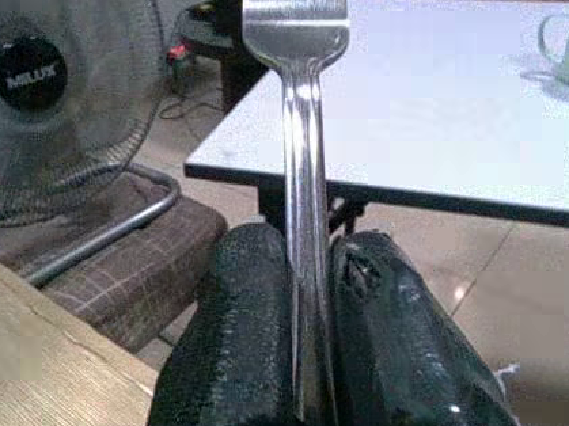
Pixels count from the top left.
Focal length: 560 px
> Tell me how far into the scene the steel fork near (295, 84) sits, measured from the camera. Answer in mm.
approximately 122 millimetres
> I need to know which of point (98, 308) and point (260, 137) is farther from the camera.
point (98, 308)
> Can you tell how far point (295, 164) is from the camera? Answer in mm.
approximately 109 millimetres
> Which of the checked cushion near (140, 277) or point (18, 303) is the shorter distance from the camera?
point (18, 303)
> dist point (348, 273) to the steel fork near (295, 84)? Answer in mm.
approximately 58 millimetres
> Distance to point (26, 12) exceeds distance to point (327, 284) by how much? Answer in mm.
approximately 569 millimetres
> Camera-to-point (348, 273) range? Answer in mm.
approximately 77 millimetres
